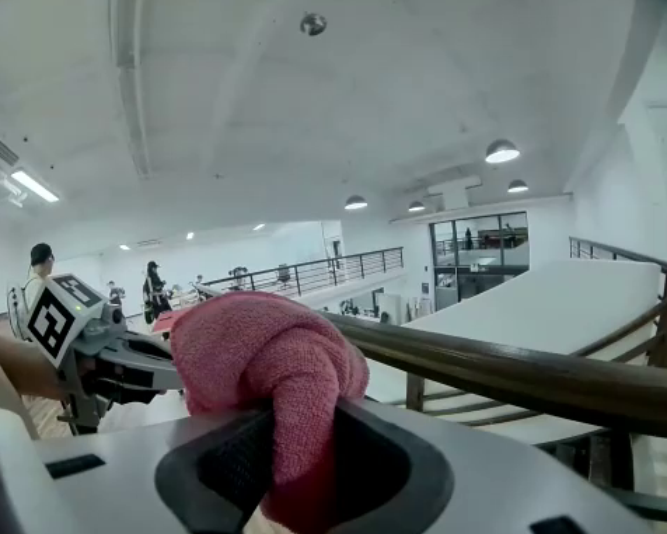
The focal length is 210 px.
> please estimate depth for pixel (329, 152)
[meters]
4.67
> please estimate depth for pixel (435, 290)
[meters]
8.25
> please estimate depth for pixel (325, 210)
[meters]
6.29
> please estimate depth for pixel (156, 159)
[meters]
3.02
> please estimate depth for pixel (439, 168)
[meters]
6.00
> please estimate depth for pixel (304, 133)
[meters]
3.87
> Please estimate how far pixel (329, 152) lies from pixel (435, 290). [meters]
6.53
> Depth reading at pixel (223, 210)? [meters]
4.40
